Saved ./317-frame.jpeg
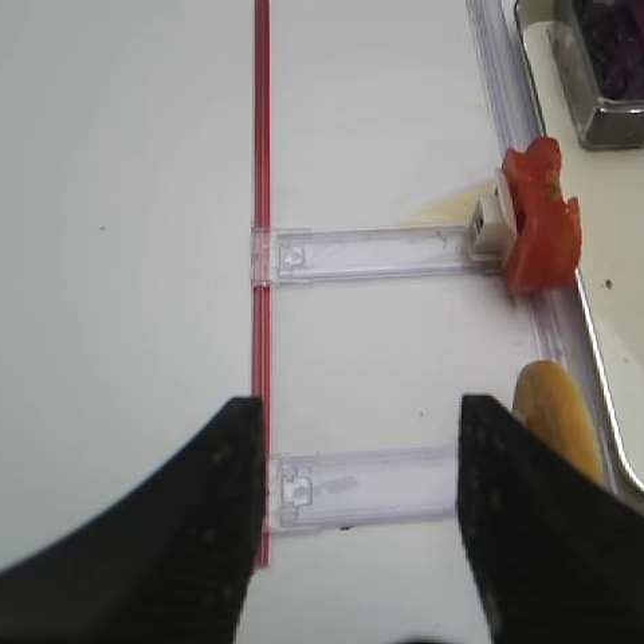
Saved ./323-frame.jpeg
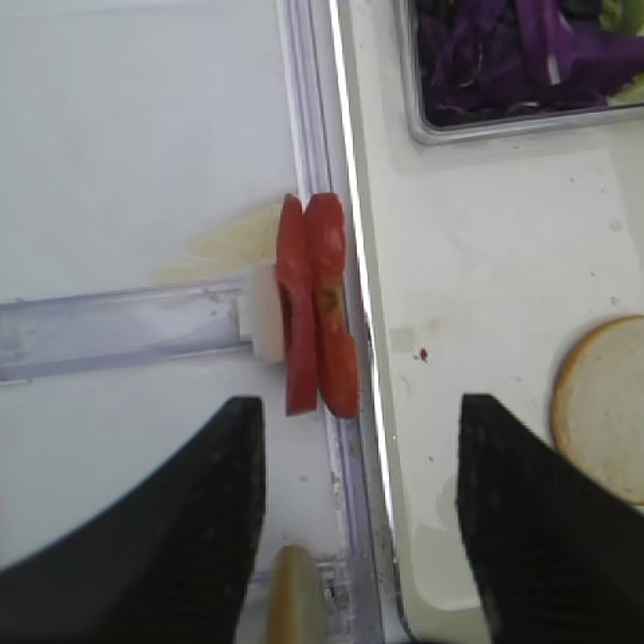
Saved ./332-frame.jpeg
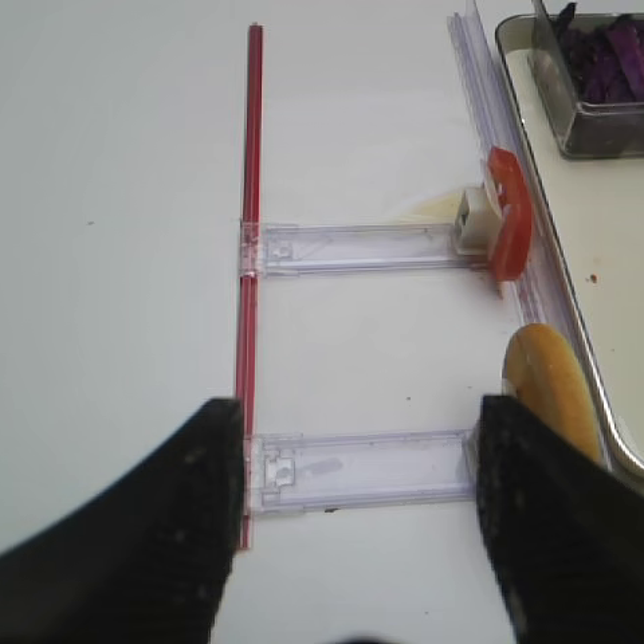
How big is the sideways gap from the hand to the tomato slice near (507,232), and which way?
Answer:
right by 83 mm
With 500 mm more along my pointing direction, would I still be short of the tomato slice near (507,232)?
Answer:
no
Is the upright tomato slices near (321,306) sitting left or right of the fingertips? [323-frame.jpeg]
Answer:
left
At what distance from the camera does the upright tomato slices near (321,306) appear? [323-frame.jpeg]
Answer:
252 mm
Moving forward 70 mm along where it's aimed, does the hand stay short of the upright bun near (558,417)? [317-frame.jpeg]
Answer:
yes
